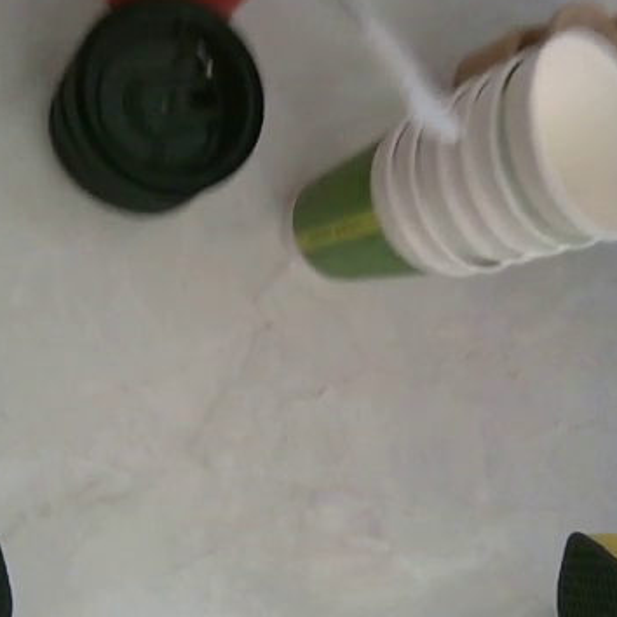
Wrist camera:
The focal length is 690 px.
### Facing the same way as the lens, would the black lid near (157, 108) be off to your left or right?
left

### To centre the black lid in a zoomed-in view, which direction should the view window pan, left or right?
left

